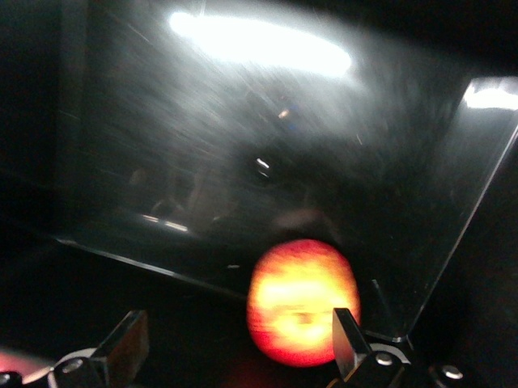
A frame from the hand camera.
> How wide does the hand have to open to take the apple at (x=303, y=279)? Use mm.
Approximately 73 millimetres.
